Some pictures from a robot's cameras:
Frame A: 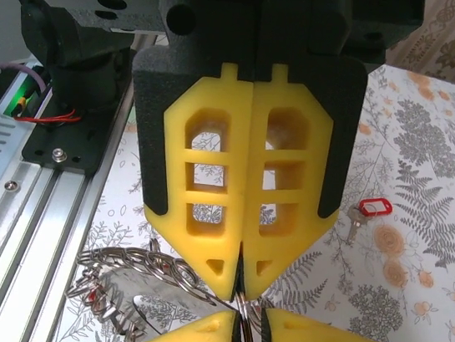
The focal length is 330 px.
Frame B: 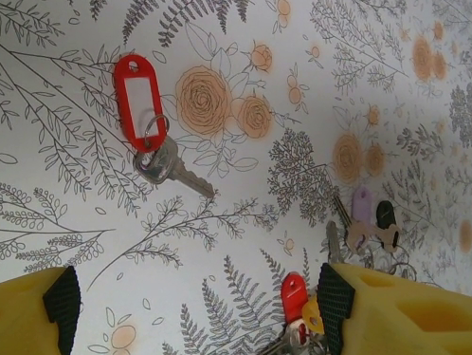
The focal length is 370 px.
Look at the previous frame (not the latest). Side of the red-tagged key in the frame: right.
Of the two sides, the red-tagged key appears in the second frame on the left.
